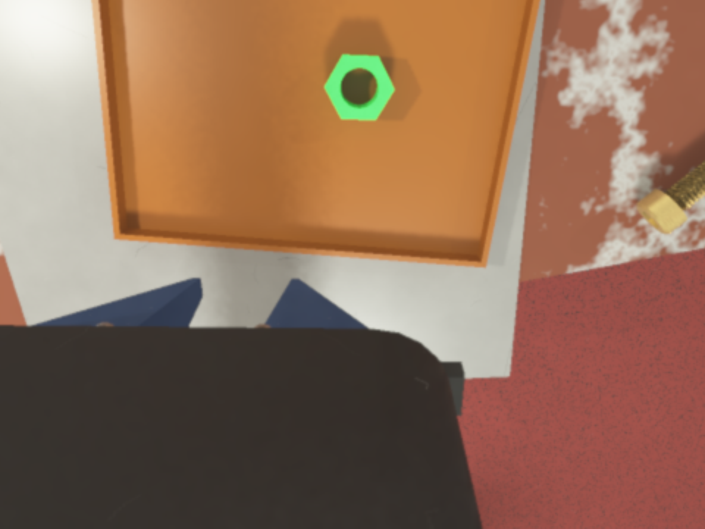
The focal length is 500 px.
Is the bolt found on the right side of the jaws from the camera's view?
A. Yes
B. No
A

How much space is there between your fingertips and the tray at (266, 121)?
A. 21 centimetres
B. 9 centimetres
A

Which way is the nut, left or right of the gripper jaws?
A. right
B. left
A

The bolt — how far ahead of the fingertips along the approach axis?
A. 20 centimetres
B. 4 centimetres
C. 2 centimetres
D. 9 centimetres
A

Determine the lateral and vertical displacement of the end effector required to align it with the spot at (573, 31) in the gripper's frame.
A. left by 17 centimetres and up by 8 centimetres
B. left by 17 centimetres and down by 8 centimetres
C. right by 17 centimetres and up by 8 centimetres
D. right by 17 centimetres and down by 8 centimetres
C

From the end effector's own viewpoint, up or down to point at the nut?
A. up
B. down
A

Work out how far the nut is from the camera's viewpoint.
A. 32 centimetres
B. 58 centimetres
A

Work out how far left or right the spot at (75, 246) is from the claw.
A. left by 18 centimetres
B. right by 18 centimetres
A

